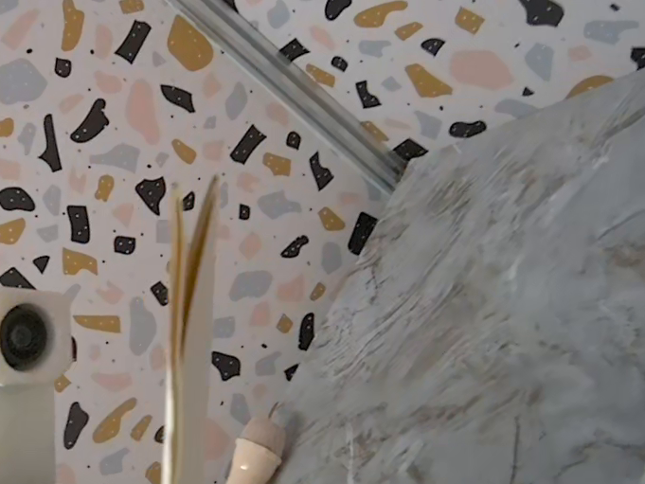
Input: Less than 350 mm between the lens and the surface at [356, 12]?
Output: no
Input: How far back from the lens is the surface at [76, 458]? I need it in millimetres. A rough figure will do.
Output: ~684 mm
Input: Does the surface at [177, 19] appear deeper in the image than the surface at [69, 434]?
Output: yes
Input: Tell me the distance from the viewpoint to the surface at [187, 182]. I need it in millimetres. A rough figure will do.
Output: ~795 mm
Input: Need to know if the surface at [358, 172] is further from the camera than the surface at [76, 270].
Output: yes
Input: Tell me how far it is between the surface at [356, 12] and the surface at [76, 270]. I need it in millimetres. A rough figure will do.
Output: ~409 mm
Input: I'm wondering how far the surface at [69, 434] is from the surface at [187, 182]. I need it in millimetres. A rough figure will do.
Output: ~323 mm
